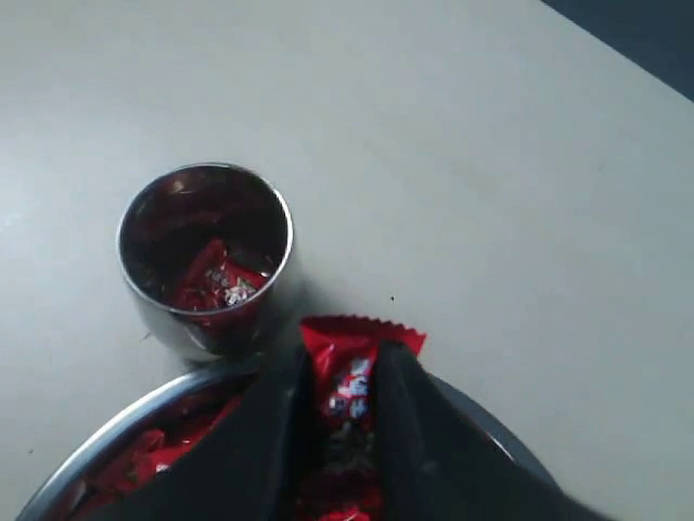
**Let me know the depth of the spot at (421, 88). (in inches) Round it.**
Approx. 14in.

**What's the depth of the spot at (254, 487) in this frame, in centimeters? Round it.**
Approx. 6cm.

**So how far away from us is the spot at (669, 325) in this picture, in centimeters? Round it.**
Approx. 29cm.

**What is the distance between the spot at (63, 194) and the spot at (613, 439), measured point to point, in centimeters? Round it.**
Approx. 31cm.

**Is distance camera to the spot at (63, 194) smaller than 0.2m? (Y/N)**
N.

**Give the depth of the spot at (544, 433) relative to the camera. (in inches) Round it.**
Approx. 10in.

